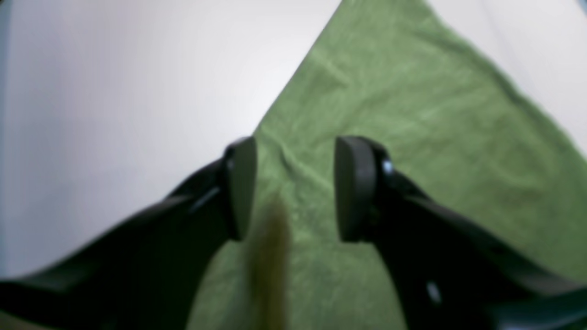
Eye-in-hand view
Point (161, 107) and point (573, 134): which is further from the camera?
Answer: Point (573, 134).
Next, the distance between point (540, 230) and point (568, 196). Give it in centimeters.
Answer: 5.0 cm.
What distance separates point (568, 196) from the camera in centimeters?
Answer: 22.9 cm.
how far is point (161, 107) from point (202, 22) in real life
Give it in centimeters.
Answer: 7.3 cm.
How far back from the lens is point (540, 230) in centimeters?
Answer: 21.6 cm.
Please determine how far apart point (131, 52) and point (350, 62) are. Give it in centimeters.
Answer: 16.3 cm.
